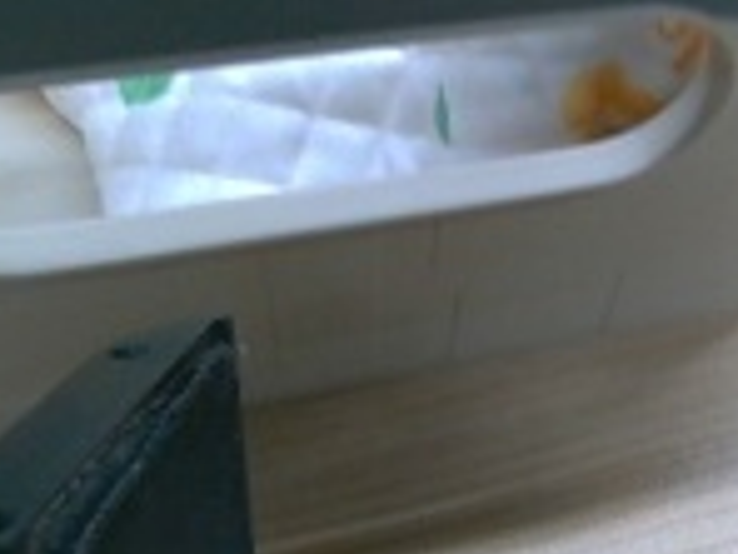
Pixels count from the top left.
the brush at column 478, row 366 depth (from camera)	not in this picture
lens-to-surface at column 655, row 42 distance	5.0 in
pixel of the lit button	not visible
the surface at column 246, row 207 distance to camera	4.9 in
